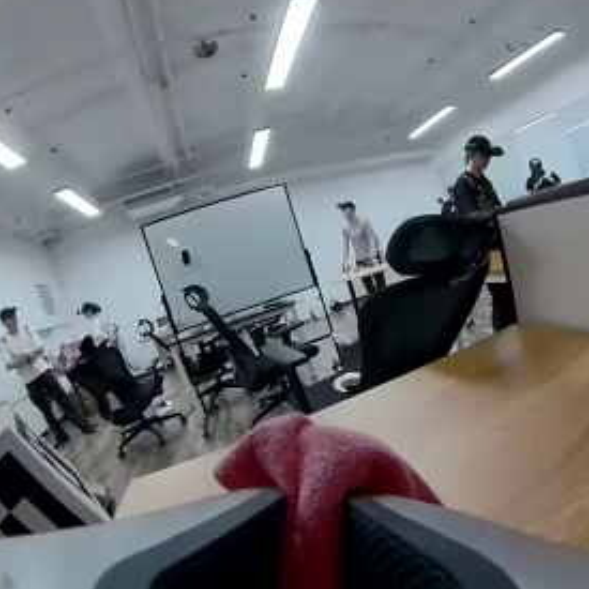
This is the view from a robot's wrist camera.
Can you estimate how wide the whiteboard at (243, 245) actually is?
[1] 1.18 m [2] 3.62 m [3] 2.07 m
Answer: 1
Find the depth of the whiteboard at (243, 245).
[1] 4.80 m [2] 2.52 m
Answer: 2
